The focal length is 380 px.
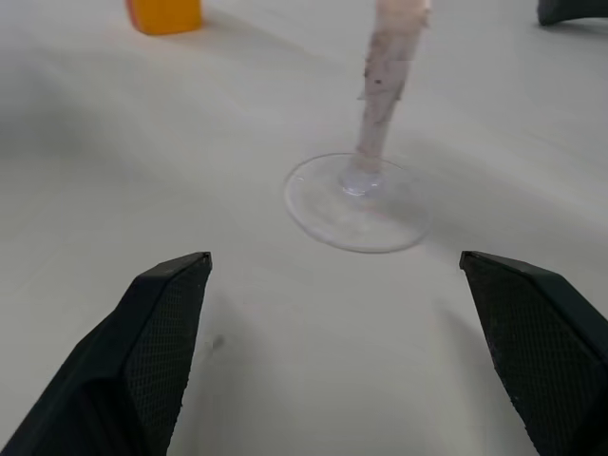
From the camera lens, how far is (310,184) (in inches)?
7.00

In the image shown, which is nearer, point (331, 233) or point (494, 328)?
point (494, 328)

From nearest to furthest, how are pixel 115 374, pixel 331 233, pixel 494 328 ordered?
pixel 115 374
pixel 494 328
pixel 331 233

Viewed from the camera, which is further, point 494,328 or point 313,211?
point 313,211

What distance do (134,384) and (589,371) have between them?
0.238 ft

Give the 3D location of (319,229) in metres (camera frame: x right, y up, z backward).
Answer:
(0.009, -0.002, -0.157)

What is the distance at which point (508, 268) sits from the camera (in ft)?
0.272

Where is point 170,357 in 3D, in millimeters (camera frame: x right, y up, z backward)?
(-25, -26, -74)

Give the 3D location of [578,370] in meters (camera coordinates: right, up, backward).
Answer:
(0.046, -0.024, -0.061)

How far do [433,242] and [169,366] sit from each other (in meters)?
0.119

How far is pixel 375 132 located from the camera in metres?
0.142

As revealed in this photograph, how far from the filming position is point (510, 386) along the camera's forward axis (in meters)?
0.080

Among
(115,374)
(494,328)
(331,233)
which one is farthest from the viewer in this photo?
(331,233)

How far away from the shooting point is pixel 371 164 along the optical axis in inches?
6.36

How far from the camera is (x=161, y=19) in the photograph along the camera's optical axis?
11.51 inches

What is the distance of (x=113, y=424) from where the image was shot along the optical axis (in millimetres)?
60

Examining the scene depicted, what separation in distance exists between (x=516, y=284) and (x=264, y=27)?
0.328 metres

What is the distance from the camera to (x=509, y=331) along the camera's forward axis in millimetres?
81

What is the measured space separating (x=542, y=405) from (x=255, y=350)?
0.072 metres

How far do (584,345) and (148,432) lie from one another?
0.075 m

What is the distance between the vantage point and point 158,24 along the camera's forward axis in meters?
0.294

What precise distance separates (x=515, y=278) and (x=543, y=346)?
1.5 cm

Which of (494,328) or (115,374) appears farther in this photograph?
(494,328)
